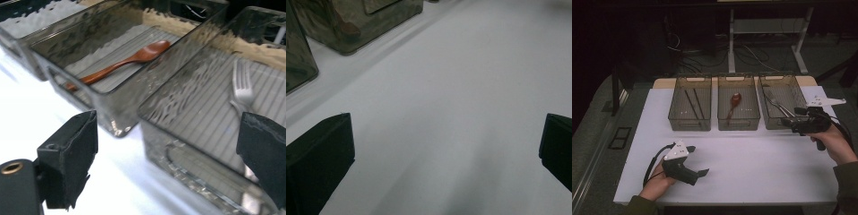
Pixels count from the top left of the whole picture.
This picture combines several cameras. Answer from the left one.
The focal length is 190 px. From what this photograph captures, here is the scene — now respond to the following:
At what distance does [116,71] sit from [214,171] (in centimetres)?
23.0

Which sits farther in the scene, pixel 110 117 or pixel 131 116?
pixel 131 116

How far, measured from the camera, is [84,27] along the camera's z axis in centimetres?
31.9

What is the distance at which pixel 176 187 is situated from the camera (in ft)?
0.625

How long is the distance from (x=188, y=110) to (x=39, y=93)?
0.225 m

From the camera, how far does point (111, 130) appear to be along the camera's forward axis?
0.228 metres

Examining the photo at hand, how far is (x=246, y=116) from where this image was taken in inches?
3.51

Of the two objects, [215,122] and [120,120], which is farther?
[215,122]

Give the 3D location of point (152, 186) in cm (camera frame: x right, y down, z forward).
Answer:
(0.9, 7.9, 19.3)

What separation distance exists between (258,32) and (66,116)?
1.027ft

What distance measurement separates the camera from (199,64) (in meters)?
0.234

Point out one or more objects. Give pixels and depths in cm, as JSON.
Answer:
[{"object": "wooden spoon", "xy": [124, 63], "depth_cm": 31.5}, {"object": "silver fork", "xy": [242, 88], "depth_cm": 25.7}]

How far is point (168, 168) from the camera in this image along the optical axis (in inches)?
7.50

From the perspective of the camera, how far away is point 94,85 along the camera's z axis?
0.995 ft

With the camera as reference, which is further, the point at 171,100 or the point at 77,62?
the point at 77,62

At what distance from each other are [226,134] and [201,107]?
4.8cm

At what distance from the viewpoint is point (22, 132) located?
10.03 inches

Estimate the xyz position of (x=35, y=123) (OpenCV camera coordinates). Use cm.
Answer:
(-14.5, 2.1, 26.3)
